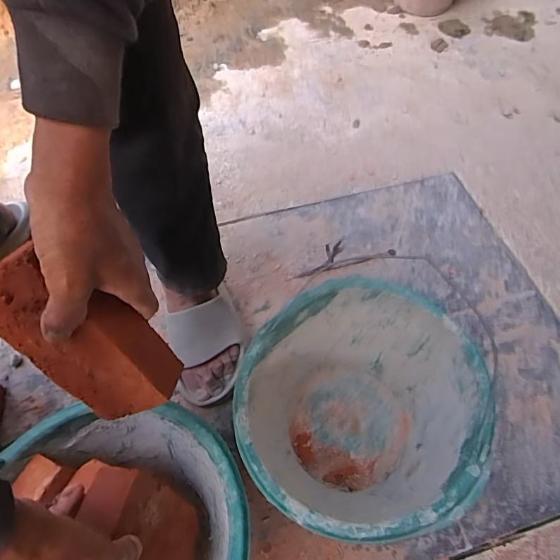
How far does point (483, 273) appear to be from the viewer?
0.721 metres

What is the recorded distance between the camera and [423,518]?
1.240 feet

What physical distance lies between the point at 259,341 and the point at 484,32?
1098 mm

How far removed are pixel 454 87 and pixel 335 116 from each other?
0.294m

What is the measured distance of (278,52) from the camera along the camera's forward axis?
1.075m

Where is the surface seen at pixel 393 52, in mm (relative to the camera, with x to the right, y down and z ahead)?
(290, -584, 1066)

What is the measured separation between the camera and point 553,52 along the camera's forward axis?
108.5 centimetres

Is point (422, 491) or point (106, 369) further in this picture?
point (422, 491)

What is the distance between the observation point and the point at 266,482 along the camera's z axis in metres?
0.404

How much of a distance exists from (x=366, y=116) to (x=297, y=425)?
70.0 centimetres

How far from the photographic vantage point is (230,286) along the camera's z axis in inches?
28.26

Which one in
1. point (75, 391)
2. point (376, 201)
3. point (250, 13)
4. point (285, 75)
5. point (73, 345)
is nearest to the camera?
point (73, 345)

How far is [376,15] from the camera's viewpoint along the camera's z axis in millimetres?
1150

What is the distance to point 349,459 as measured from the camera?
56.1cm

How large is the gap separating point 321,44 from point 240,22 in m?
0.241

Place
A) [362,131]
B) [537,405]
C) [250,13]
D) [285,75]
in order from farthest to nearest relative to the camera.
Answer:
[250,13] > [285,75] > [362,131] > [537,405]

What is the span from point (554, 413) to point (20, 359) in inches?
31.61

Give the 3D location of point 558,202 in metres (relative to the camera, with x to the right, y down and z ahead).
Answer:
(0.532, -0.149, 0.793)

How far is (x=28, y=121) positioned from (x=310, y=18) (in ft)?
2.549

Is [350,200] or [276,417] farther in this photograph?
[350,200]

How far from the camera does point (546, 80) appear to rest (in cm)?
95.6

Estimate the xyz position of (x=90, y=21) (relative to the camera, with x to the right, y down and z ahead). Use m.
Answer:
(-0.100, -0.136, 0.219)

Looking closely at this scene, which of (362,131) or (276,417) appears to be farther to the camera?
(362,131)
